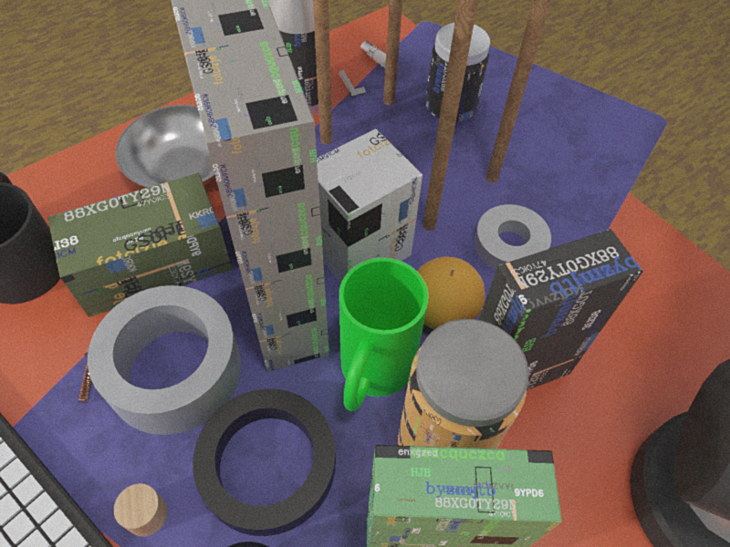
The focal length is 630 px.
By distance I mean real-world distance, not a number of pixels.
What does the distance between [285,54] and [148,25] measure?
2.05m

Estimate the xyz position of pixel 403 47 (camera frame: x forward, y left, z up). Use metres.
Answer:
(0.794, -0.049, 0.287)

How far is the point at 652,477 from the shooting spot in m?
0.47

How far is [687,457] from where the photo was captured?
1.413 ft

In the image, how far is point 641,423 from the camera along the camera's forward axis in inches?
20.81

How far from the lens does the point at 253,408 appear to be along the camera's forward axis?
50.3 cm

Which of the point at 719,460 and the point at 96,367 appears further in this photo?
the point at 96,367

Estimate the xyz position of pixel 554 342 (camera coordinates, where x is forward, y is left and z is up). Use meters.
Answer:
(0.463, -0.140, -0.051)

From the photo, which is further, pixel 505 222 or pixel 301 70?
pixel 301 70

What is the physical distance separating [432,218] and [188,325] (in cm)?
25.3

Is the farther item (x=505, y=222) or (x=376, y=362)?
(x=505, y=222)

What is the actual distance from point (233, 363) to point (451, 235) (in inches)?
10.02

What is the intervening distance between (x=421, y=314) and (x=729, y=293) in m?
0.35

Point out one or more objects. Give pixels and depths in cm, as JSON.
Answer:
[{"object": "box", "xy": [461, 497], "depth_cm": 31.7}, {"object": "bowl", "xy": [164, 147], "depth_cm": 68.6}]

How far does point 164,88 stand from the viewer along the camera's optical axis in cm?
196.7

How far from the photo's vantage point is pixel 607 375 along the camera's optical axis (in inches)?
21.74

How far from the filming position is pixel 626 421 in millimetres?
529

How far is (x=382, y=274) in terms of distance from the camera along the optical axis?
490 mm
